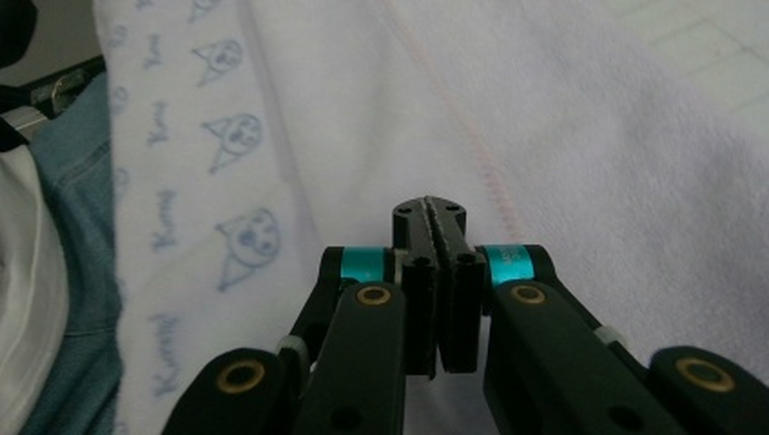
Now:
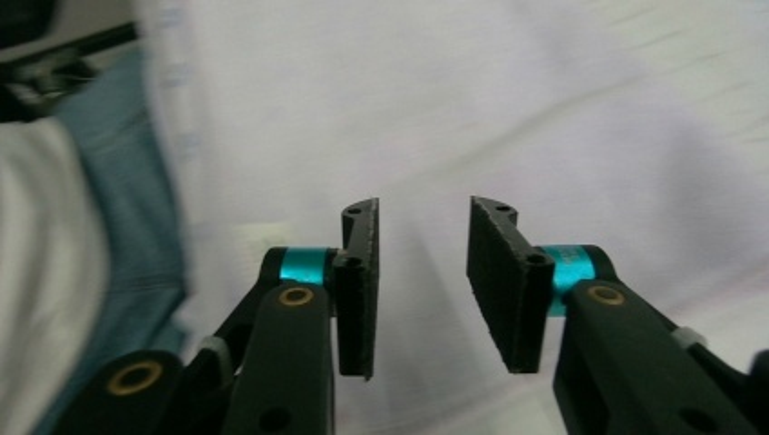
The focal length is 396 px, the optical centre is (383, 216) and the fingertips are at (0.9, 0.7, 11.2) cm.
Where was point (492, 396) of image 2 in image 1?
out of view
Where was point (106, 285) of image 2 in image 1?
[62, 333]
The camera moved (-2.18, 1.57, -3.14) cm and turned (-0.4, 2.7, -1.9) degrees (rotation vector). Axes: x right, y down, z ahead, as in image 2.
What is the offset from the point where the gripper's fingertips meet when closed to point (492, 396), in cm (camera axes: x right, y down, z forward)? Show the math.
In image 1: out of view, so can't triangulate
Depth ≈ 12.6 cm
Right of the camera = (x - centre x) * depth / focal length = (492 - 383) * 12.6 / 396 = 3.5 cm
Down from the camera = (y - centre y) * depth / focal length = (396 - 216) * 12.6 / 396 = 5.7 cm
Offset = (right, down, depth) - fingertips = (3.5, 5.7, 12.6) - (0.9, 0.7, 11.2) = (2.6, 5.0, 1.4) cm
Would the fingertips close on that exact spot? no
